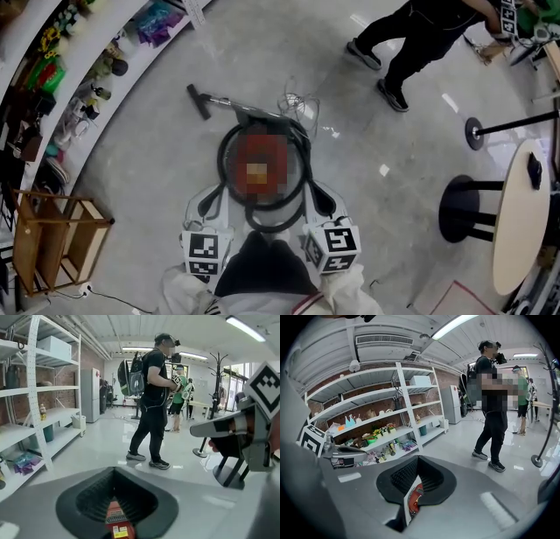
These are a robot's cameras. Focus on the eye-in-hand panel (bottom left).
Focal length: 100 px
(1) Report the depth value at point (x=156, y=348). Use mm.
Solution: 863 millimeters.
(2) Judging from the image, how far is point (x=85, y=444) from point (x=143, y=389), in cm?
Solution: 131.7 centimeters.
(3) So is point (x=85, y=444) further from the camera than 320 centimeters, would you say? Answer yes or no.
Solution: No.
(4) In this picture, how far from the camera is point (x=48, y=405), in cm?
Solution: 133.6 centimeters.
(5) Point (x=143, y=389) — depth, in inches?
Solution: 37.6 inches.
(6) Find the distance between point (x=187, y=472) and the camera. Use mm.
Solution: 1311 millimeters.
